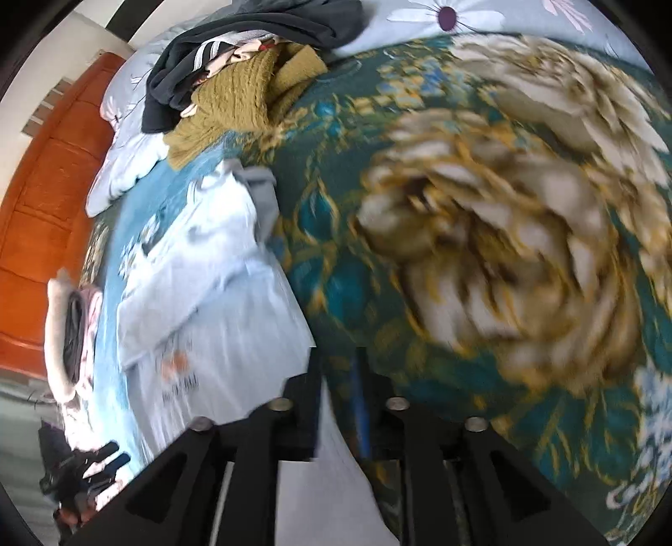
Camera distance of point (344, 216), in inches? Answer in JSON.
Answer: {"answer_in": 7.1}
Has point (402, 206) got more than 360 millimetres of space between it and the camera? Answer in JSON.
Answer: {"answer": false}
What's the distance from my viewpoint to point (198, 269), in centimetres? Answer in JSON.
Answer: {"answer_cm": 22.4}
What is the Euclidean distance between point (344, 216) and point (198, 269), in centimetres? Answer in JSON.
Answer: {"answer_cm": 14.9}
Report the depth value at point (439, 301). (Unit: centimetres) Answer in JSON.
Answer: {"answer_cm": 13.6}
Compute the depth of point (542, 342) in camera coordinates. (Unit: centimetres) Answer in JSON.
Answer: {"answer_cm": 10.4}
